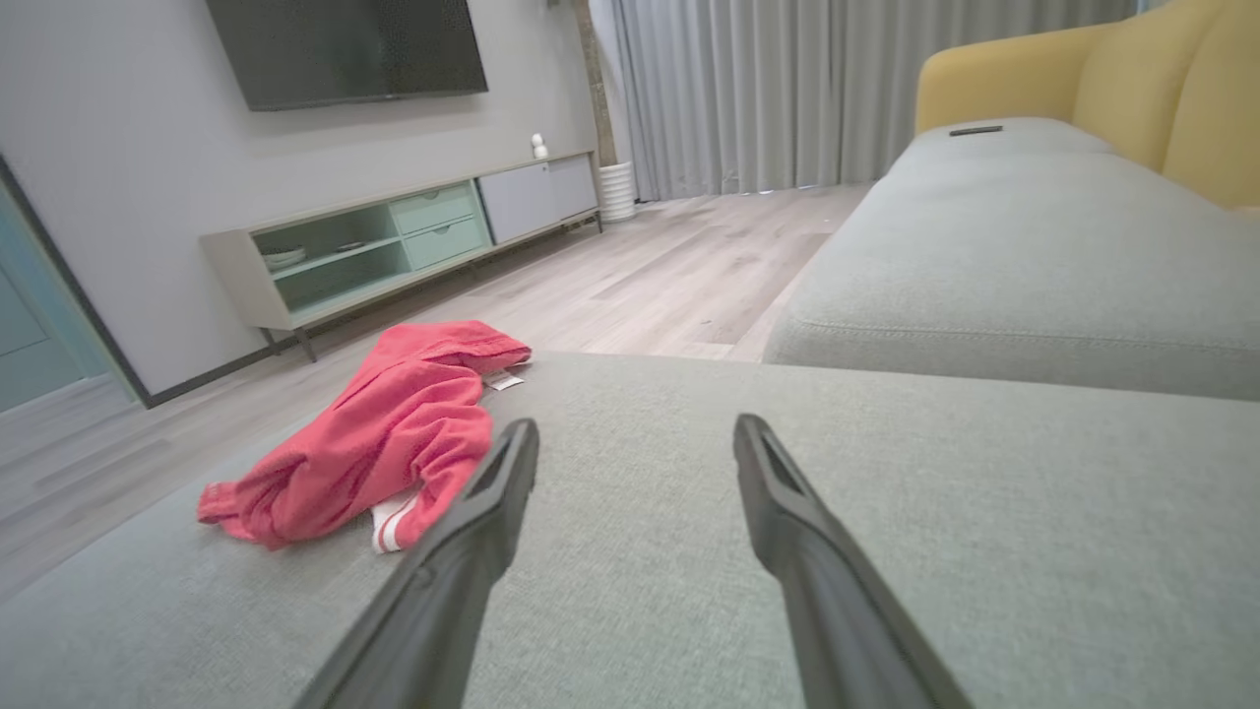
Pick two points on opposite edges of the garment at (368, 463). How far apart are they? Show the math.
Real size ≈ 24.8 cm
Edges: (270, 548), (513, 338)
Size in the image = √((513 - 270)² + (548 - 338)²) = 321 px
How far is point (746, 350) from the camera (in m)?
1.263
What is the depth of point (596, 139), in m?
3.386
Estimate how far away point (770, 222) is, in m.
2.581
